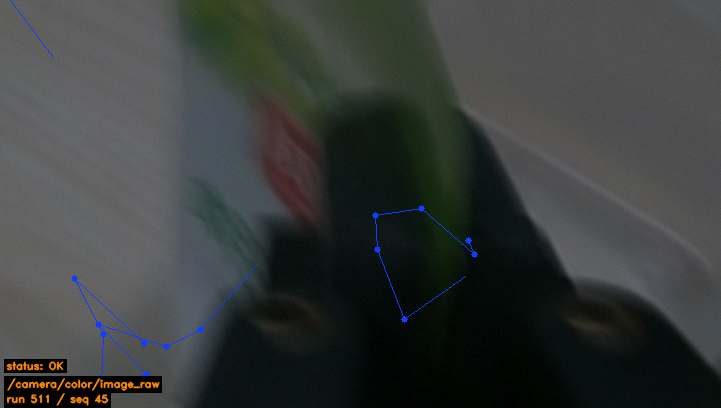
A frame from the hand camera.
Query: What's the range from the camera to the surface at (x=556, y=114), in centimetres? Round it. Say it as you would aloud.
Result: Thirty-five centimetres.
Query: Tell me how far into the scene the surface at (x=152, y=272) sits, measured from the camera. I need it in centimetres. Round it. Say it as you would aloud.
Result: Thirty-one centimetres.
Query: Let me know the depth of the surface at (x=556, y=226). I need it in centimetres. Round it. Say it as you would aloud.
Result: Thirty-four centimetres.
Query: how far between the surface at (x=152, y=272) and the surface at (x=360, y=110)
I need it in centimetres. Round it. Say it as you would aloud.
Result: Twenty-two centimetres.
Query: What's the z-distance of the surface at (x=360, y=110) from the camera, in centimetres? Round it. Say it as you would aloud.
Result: Eleven centimetres.
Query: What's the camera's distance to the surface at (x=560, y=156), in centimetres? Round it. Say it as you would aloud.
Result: Thirty-five centimetres.
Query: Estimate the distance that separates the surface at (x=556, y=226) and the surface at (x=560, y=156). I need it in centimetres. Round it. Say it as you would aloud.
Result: Three centimetres.
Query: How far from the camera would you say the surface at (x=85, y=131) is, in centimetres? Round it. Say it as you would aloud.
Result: Thirty-four centimetres.
